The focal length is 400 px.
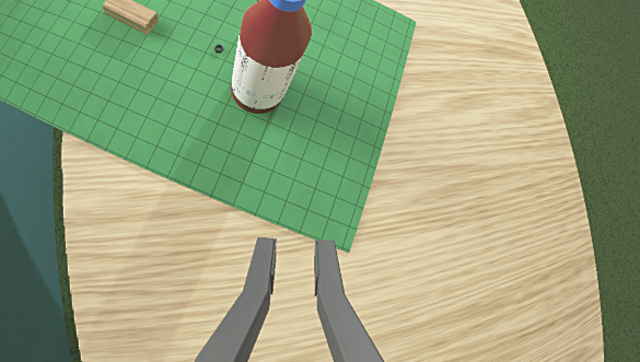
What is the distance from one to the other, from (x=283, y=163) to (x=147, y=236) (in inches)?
6.66

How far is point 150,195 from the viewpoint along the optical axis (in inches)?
15.58

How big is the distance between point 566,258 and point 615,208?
5.450 ft

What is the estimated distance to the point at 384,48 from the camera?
514 millimetres

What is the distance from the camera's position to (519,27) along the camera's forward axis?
0.616m

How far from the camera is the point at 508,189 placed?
0.526 meters

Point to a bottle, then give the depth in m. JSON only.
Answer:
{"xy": [271, 45], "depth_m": 0.313}

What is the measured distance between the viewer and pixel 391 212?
1.532ft

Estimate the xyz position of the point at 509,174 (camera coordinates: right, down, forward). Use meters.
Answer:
(0.273, -0.007, 0.532)

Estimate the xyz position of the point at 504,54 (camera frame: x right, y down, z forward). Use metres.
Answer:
(0.307, -0.205, 0.586)

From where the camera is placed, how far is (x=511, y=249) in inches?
19.93

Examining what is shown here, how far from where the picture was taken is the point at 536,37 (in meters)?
1.789

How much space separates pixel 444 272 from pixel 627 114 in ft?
7.632

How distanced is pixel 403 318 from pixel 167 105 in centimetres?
36.4

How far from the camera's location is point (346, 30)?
1.654 feet

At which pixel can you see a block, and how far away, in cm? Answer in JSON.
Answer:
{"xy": [130, 13], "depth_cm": 40.5}
